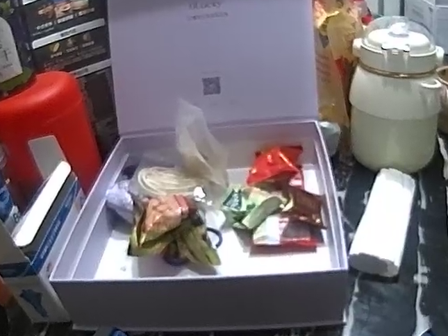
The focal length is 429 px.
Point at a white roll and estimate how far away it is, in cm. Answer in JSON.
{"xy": [383, 222], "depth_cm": 36.9}
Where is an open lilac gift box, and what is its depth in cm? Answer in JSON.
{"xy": [206, 295], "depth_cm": 29.2}
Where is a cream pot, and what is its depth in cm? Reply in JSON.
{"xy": [394, 101], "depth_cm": 39.3}
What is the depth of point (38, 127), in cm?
34.4
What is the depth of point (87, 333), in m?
0.319
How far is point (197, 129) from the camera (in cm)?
40.2
